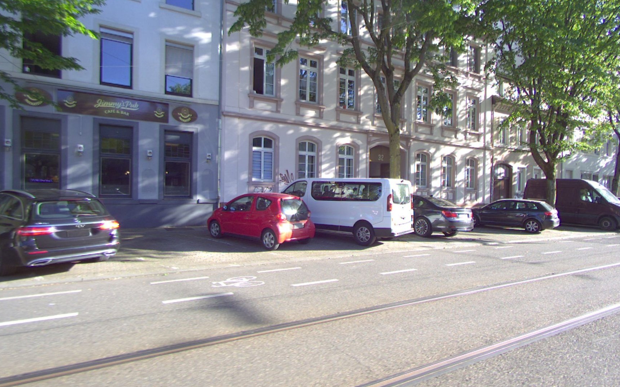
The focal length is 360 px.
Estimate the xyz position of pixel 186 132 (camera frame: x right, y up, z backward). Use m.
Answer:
(-4.80, 2.28, -13.77)

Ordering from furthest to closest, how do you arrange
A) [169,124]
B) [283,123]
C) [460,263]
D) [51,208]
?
[283,123] → [169,124] → [460,263] → [51,208]

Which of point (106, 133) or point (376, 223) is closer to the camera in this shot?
point (376, 223)

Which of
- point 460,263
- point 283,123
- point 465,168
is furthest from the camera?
point 465,168

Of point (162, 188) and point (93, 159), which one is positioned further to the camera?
point (162, 188)

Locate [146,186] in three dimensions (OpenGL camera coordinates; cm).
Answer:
(-596, 24, -1287)

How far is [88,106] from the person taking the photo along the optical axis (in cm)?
1183

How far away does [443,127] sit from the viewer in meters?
21.2

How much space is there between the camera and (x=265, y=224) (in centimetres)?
975

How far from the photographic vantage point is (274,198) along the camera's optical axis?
9584mm

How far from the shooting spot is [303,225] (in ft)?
33.0

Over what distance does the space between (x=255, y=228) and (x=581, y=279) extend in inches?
282

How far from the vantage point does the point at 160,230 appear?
1116 centimetres

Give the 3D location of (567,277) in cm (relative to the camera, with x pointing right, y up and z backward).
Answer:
(465, -146, -649)

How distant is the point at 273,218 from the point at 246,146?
619 centimetres

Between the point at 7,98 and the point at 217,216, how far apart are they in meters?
7.33

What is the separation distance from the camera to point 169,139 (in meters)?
13.4

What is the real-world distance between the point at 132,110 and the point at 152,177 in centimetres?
237

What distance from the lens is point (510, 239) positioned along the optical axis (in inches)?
483

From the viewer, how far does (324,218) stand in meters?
11.4

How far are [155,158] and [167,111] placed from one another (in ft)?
5.74

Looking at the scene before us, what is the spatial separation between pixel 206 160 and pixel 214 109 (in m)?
2.00

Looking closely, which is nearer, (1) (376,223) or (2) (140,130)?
(1) (376,223)
